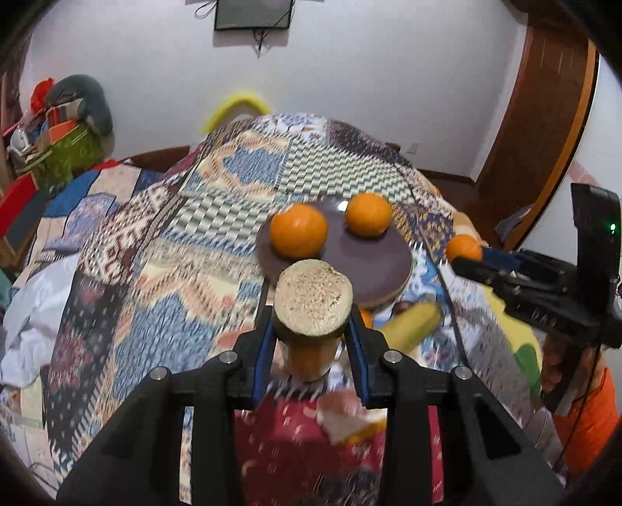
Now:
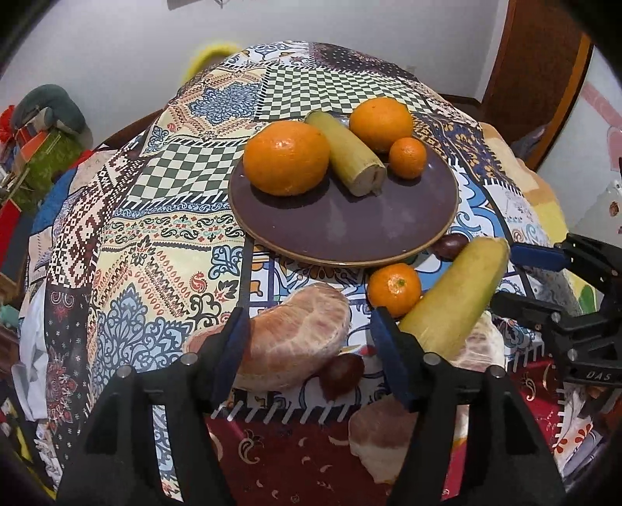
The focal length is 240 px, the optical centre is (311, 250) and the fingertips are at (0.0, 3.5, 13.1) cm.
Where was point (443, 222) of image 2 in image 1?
[397, 288]
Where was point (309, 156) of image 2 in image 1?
[314, 235]
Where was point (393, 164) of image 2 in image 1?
[370, 246]
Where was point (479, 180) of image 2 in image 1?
[436, 261]
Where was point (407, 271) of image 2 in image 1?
[367, 316]
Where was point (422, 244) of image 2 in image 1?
[379, 299]
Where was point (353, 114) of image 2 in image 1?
[350, 202]
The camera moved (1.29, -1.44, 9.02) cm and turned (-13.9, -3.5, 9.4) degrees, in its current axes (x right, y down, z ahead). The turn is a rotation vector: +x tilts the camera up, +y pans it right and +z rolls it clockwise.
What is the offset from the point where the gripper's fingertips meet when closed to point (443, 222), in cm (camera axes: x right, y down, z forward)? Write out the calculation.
Match in image 1: (397, 288)
Lens distortion: too large to triangulate
Depth ≈ 15.1 cm
Right of the camera ≈ 9.4 cm
Down from the camera ≈ -2.0 cm
From the fingertips = (right, down, depth) - fingertips = (9.4, -2.0, 15.1) - (0.0, 3.5, 13.1) = (9.4, -5.5, 2.0) cm
Would closing now pinch that exact spot? no
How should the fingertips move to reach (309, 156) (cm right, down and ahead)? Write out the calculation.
Match in image 1: (314, 235)
Lens distortion: too large to triangulate
Depth ≈ 16.0 cm
Right of the camera ≈ -0.2 cm
Down from the camera ≈ -6.7 cm
From the fingertips = (right, down, depth) - fingertips = (-0.2, -6.7, 16.0) - (0.0, 3.5, 13.1) = (-0.2, -10.2, 2.9) cm
Would closing now pinch that exact spot? no
